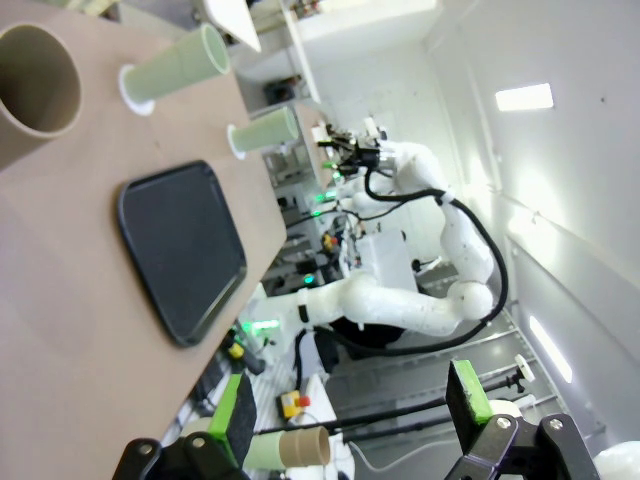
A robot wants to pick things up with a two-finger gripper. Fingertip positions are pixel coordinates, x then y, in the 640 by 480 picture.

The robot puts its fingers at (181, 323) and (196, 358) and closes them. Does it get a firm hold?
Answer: Yes

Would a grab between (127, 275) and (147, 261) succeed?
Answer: Yes

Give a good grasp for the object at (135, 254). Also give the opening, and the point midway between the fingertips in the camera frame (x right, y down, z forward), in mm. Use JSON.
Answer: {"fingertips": [[131, 283], [150, 269]], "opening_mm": 50, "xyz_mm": [-241, 41, 454]}

